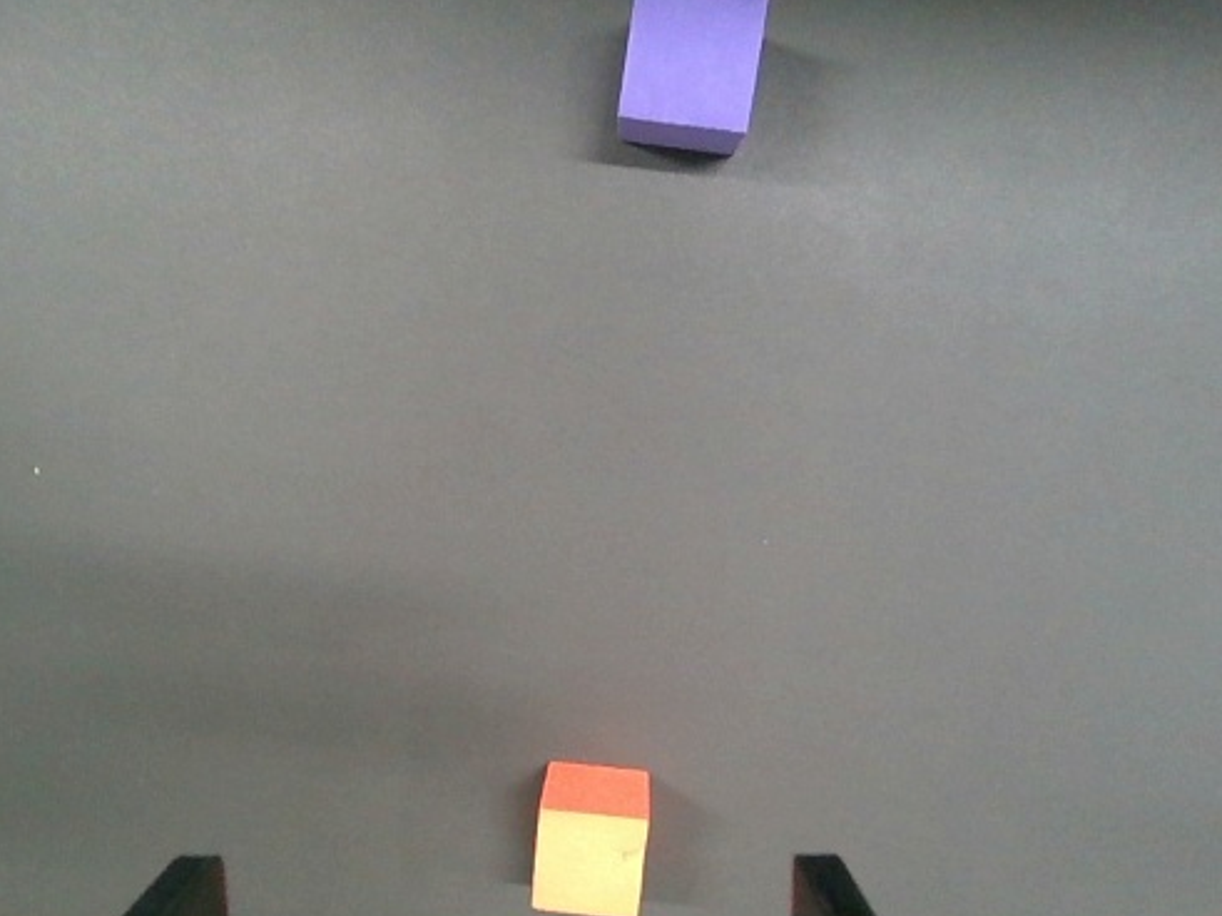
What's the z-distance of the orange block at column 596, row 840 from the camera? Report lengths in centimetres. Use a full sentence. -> The orange block at column 596, row 840 appears at a camera distance of 53.0 centimetres.
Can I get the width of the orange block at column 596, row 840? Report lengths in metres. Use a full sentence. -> A gripper closing on the orange block at column 596, row 840 needs an opening of about 0.060 metres.
